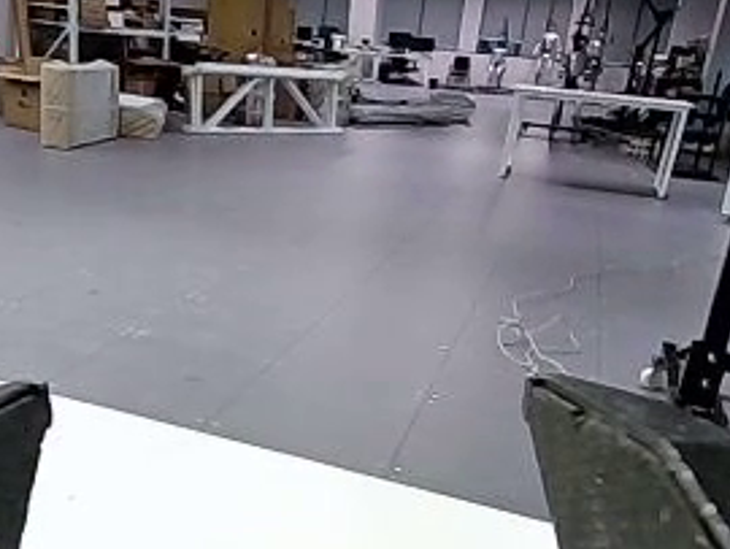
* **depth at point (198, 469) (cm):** 44.8
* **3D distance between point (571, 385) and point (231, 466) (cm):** 38.8
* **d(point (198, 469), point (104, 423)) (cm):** 7.8
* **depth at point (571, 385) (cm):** 9.4
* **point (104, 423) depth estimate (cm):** 48.4
